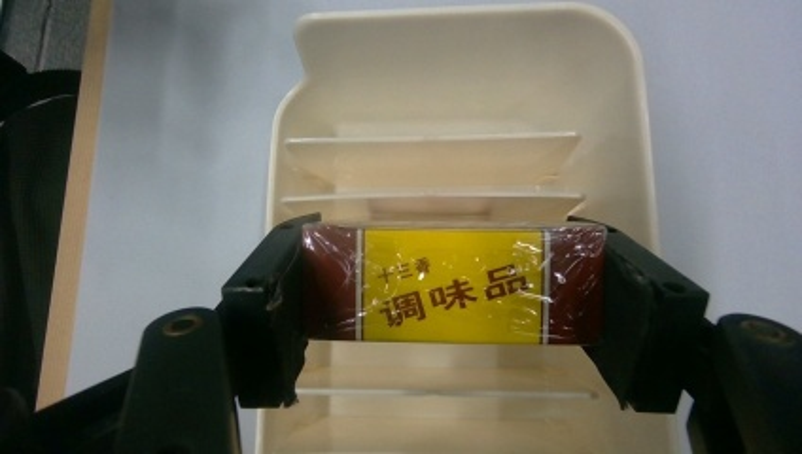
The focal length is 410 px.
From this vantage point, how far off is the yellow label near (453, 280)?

8.1 centimetres.

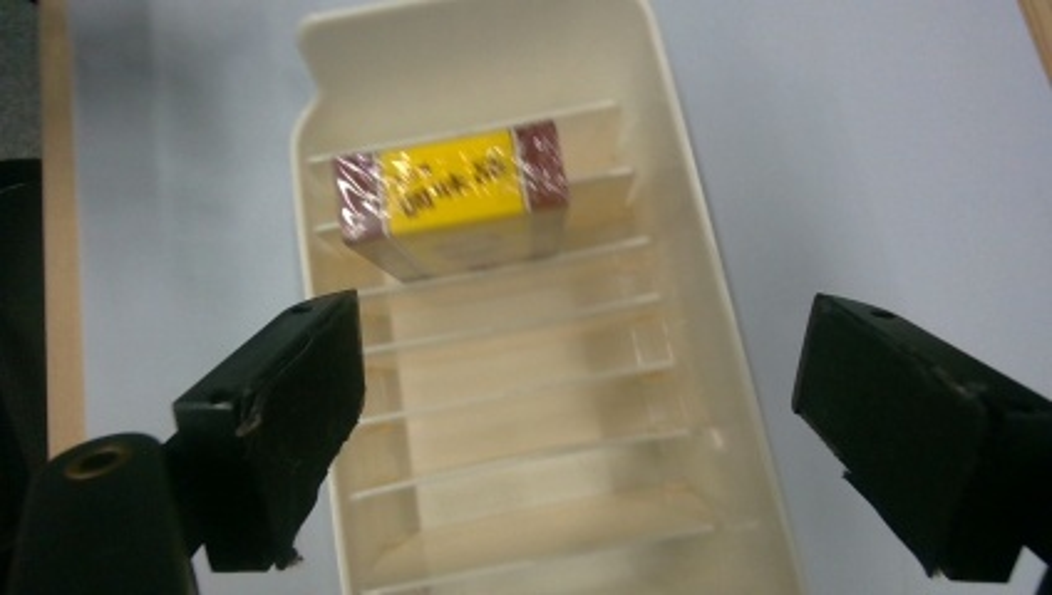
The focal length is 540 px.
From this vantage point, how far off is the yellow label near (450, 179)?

13.7 centimetres.

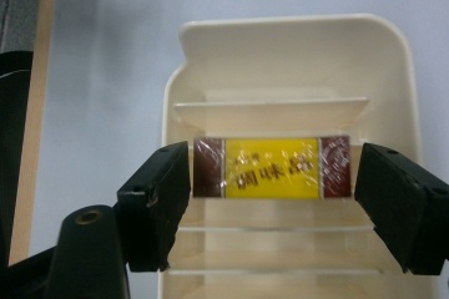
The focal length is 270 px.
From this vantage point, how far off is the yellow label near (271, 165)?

10.0 centimetres.

